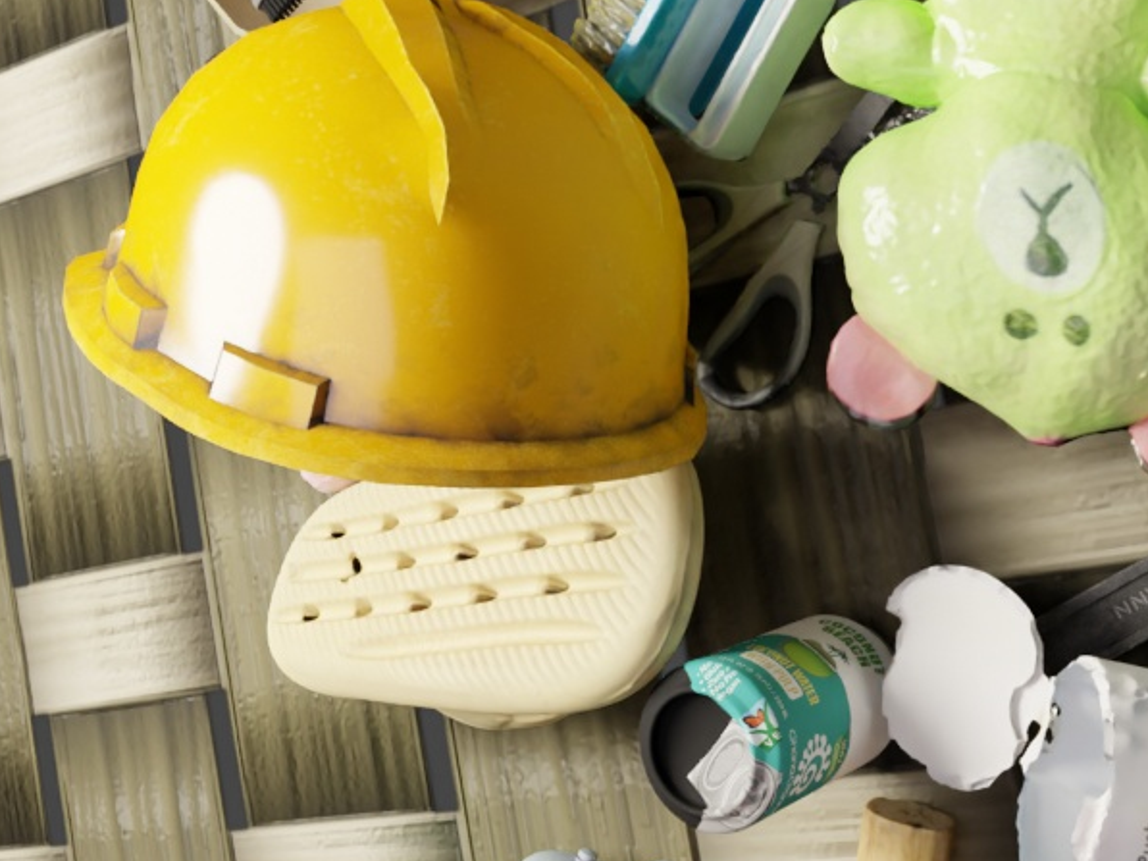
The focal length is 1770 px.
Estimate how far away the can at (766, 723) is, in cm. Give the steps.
Edge pixels: (648, 780), (891, 649)
Real span: about 9.3 cm
Apparent span = sqrt((891 - 648)^2 + (780 - 649)^2) = 276 px
Depth = focal length * real span / apparent span = 1770 * 9.3 / 276 = 59.6 cm
